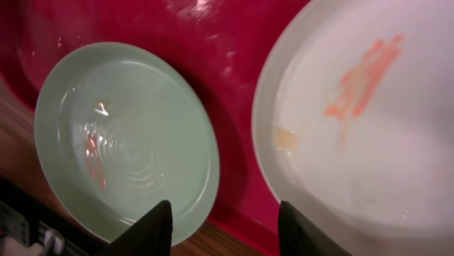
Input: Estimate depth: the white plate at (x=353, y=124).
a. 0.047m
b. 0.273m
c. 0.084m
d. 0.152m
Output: d.
